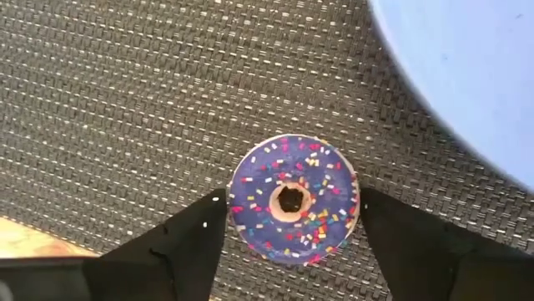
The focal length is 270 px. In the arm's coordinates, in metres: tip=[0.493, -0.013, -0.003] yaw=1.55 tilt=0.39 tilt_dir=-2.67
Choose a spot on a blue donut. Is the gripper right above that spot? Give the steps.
Blue donut: pixel (294, 199)
Spot straight below the gripper: (293, 198)
Offset right in the picture ≈ 0.002 m
Offset up in the picture ≈ 0.002 m
Picture right, in the arm's axes = (cos(yaw), sin(yaw)) = (cos(1.55), sin(1.55)) = (0.021, 1.000)
Picture up, in the arm's axes = (-sin(yaw), cos(yaw)) = (-1.000, 0.021)
Move = offset right * picture right + offset up * picture up = 0.002 * (0.021, 1.000) + 0.002 * (-1.000, 0.021) = (-0.002, 0.002) m
Target = tip + move = (0.493, -0.013) + (-0.002, 0.002) = (0.491, -0.011) m
Length of the move = sqrt((-0.002)^2 + 0.002^2) = 0.003 m
Lined up (within 0.02 m)? 0.003 < 0.02, so yes
